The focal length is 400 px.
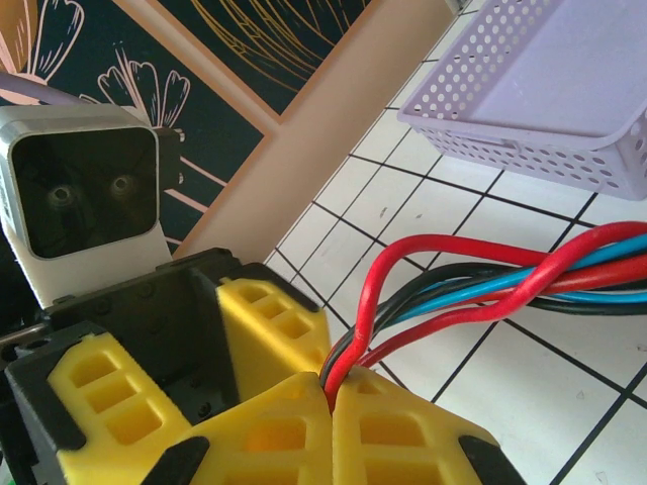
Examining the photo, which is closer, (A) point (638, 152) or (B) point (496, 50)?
(A) point (638, 152)

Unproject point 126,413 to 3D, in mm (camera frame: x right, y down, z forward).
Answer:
(-49, 42, 99)

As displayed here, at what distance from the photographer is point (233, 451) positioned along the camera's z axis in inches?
2.39

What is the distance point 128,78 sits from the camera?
22.73 inches

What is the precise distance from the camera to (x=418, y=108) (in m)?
0.46

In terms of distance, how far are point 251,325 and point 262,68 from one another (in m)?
0.61

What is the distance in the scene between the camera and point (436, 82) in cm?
46.2

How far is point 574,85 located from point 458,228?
0.19 meters

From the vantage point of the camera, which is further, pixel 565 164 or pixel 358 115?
pixel 358 115

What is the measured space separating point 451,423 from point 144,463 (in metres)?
0.07

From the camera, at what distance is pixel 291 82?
67.6 centimetres

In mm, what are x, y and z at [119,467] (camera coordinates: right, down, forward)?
(-45, 49, 87)

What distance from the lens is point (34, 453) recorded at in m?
0.13

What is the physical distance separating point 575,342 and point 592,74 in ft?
0.92

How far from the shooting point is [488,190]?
0.41 metres

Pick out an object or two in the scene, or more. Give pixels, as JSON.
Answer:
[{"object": "wires", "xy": [505, 283]}]

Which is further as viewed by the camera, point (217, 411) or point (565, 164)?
point (565, 164)

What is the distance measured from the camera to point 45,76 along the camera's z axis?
535 millimetres
